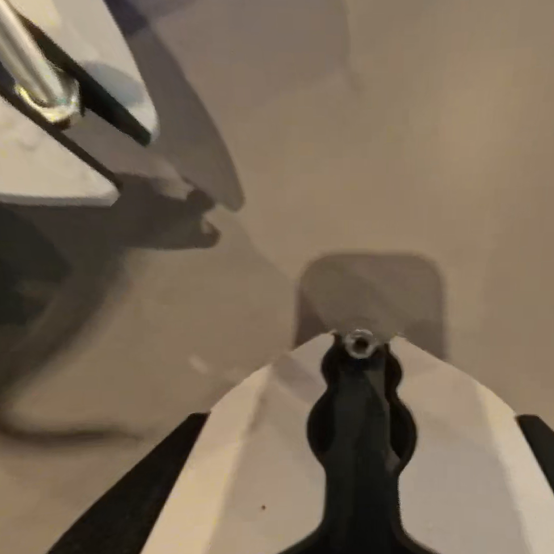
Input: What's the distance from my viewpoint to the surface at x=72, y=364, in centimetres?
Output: 15.5 cm
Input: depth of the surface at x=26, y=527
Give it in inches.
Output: 5.3 in
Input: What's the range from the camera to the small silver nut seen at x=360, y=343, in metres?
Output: 0.141 m
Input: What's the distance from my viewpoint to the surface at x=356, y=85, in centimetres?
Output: 19.2 cm
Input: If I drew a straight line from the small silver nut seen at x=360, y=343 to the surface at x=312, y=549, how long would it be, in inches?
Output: 3.4 in
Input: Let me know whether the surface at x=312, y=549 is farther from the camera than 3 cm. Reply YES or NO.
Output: YES
